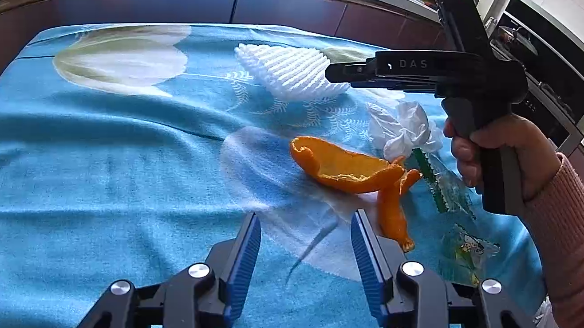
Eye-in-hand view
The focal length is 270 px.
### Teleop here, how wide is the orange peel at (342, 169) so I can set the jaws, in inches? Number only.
1.1

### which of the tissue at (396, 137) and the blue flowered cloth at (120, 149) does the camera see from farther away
tissue

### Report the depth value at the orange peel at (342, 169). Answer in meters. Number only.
0.190

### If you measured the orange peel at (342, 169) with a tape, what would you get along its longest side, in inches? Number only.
2.9

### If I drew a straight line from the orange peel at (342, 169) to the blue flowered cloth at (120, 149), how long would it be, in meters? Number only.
0.154

